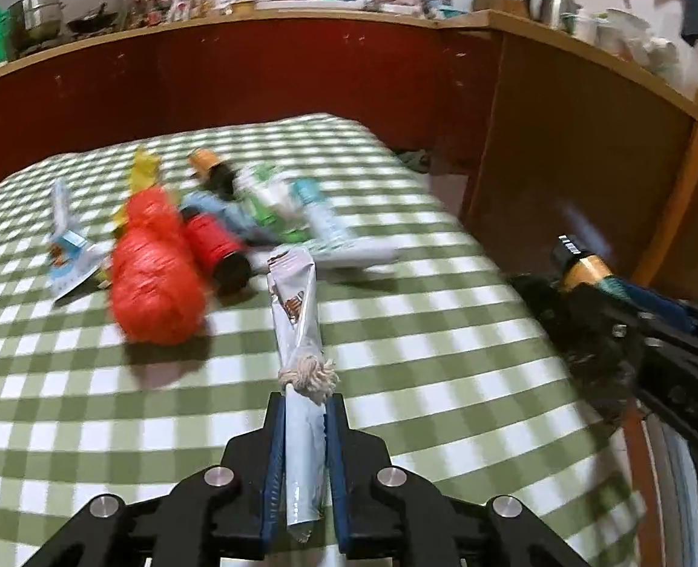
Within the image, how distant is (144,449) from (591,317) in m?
0.193

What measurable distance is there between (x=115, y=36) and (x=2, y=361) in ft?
5.928

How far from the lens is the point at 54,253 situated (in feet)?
0.589

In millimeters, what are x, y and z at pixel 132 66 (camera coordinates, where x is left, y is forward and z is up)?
(1014, 1386, 1103)

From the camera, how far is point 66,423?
4.58 inches

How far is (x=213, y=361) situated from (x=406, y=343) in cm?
8.8

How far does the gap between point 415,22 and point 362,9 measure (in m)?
0.542

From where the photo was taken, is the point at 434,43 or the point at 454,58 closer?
the point at 454,58

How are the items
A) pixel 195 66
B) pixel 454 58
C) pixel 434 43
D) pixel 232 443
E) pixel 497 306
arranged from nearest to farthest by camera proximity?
pixel 232 443
pixel 497 306
pixel 454 58
pixel 434 43
pixel 195 66

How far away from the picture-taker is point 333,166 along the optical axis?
0.329 metres

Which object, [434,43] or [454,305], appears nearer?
[454,305]

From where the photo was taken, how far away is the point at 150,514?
6.1 centimetres

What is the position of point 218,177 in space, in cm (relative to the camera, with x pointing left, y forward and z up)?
(9.5, 26.0, 8.1)

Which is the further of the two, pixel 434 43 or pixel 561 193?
pixel 434 43

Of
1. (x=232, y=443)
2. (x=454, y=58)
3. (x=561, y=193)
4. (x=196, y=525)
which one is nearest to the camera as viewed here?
(x=196, y=525)

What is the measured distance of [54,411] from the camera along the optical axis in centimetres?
11.9

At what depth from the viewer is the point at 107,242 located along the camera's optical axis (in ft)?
0.717

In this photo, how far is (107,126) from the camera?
1334 millimetres

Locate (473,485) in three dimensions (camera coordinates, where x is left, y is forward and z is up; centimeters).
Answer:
(-4.8, 11.9, -7.4)

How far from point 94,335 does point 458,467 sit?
0.587ft

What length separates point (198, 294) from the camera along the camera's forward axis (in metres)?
0.145

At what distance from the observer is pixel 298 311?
14.1cm

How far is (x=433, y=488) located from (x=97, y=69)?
72.27 inches
